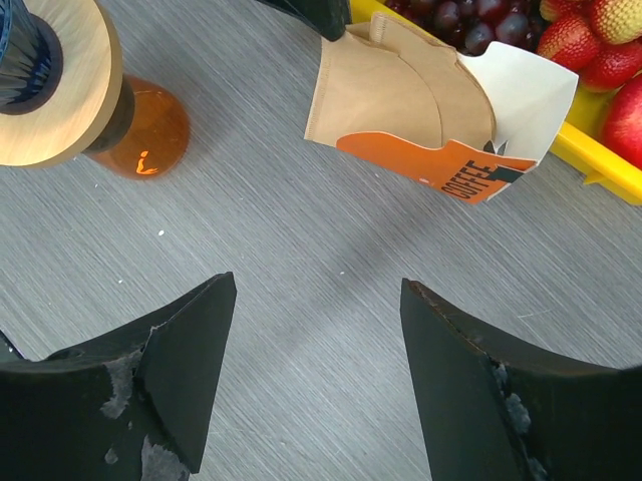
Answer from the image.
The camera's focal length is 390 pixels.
Could you estimate how far the red apple located at (623, 124) is from the fingertips of the gripper?
Options: 147 millimeters | 262 millimeters
262 millimeters

